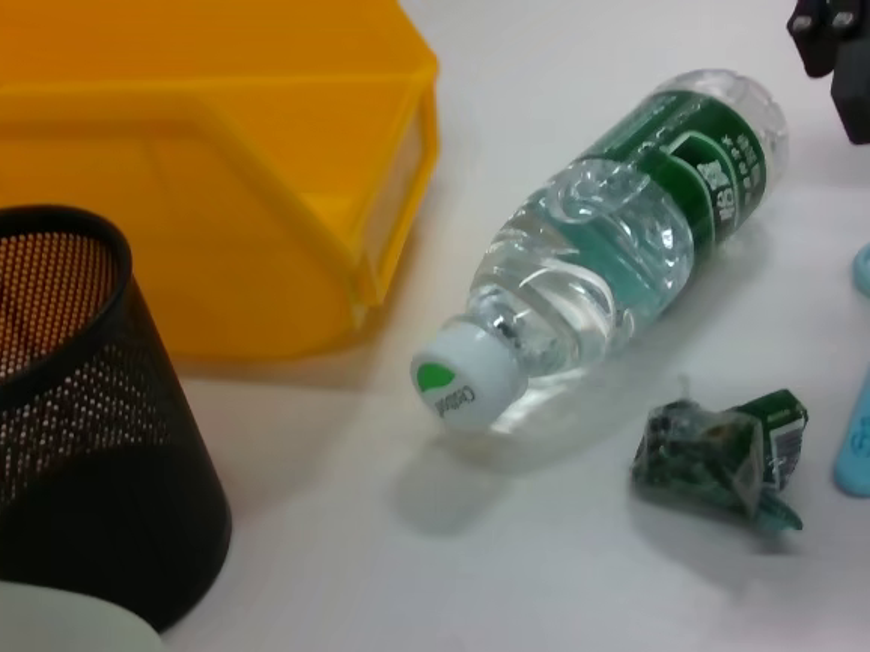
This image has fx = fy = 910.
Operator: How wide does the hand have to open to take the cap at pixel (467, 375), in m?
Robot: 0.031 m
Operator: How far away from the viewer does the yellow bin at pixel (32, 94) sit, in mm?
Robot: 276 mm
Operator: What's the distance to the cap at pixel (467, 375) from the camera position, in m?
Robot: 0.275 m
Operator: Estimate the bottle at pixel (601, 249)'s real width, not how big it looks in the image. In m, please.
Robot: 0.058 m
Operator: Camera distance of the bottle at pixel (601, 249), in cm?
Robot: 29.3 cm
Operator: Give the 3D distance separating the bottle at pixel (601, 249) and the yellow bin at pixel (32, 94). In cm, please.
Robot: 18.1 cm
